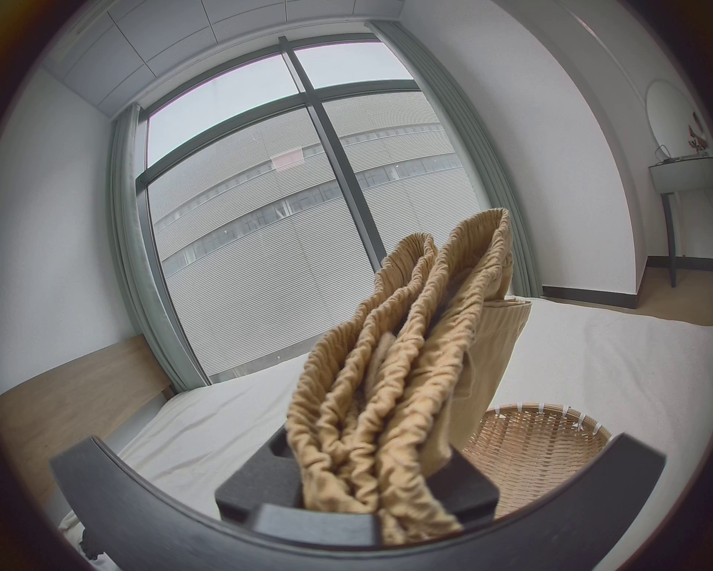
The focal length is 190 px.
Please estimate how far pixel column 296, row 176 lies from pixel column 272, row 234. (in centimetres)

roughly 40.5 cm

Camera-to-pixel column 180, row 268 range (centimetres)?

The depth is 101.8 cm.

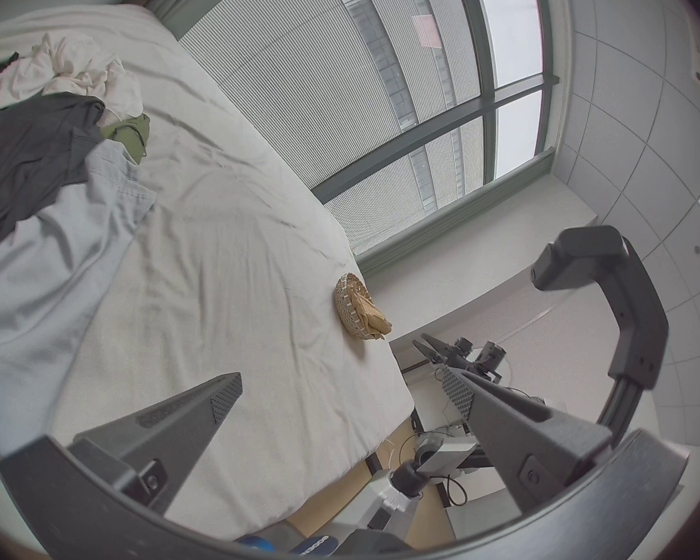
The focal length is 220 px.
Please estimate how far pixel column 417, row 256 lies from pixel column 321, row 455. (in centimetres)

roughly 214.9 cm

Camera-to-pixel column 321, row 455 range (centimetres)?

The depth is 34.2 cm.

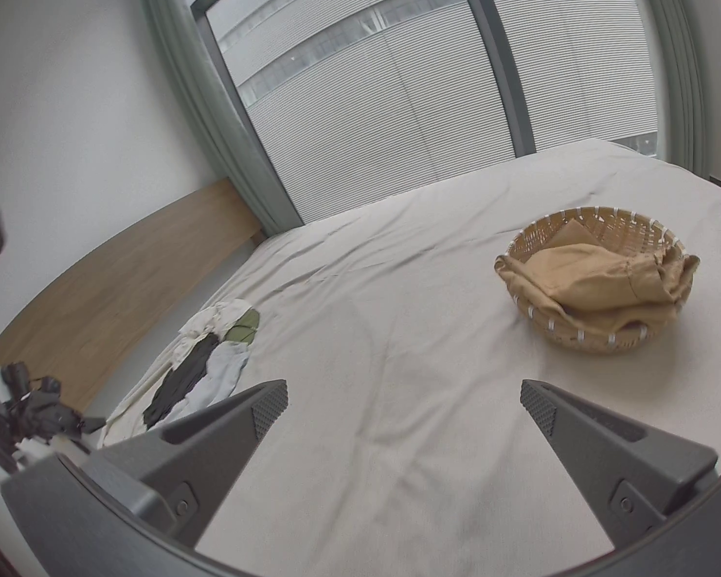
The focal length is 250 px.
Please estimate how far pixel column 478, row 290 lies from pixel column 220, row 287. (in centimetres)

roughly 127.5 cm

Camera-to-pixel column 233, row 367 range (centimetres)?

The depth is 60.3 cm.

